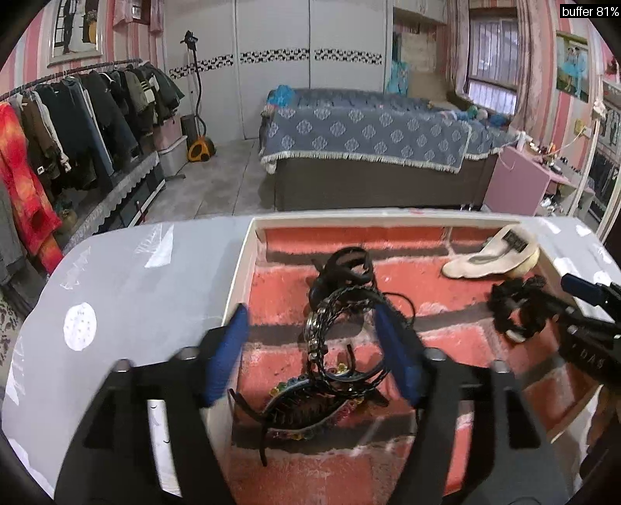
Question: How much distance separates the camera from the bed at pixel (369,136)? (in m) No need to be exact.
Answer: Approximately 1.22 meters.

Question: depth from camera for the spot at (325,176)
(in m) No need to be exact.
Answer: Close to 1.37 meters.

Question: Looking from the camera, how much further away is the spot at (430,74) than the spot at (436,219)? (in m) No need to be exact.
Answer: Depth difference is 2.23 meters.

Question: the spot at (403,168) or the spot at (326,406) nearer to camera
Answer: Looks like the spot at (326,406).

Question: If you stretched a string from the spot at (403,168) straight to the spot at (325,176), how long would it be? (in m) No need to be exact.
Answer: Looks like 0.50 meters.

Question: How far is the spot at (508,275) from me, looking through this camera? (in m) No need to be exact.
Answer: About 0.19 meters from the camera.

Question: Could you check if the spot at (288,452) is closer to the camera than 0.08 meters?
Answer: No

